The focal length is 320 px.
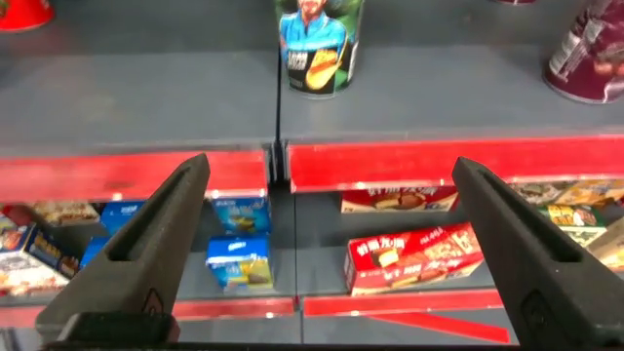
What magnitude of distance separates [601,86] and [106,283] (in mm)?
388

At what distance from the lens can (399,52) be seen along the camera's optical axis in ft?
1.159

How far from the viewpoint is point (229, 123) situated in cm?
28.5

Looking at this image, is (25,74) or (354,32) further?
(25,74)

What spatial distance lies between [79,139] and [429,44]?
0.367 m

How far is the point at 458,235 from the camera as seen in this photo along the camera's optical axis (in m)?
0.548

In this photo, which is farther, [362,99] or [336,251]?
[336,251]

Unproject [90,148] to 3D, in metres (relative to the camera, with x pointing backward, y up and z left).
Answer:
(-0.267, 0.022, 0.186)

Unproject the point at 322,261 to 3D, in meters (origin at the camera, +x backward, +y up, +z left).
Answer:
(-0.642, -0.176, -0.024)

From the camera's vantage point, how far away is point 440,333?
0.866m

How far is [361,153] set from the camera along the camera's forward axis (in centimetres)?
27.3

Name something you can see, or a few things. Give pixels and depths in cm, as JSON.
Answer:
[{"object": "green chip can", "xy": [316, 44], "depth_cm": 26.4}]

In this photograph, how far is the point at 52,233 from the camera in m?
0.656

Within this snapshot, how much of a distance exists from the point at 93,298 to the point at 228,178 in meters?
0.216

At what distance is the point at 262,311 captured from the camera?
606 millimetres

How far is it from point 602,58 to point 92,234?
2.750ft

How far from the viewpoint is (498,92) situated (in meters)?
0.309

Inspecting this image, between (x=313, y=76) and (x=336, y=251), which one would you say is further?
(x=336, y=251)
